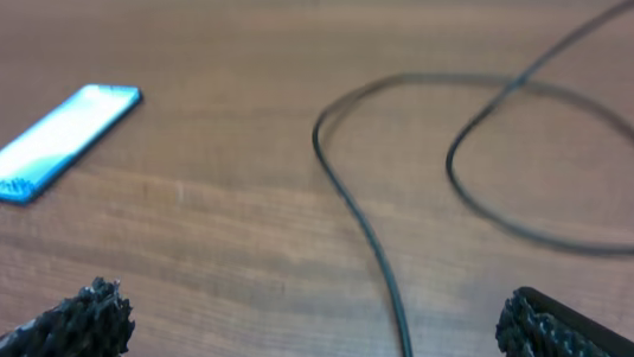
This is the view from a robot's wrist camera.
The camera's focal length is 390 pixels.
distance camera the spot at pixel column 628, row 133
Somewhere near 29.7 centimeters.
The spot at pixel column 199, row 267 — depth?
Close to 25.0 centimeters.
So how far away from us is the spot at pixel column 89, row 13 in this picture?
It's about 65.2 centimeters away.
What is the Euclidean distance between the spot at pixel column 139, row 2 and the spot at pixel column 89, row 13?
Close to 9.7 centimeters.
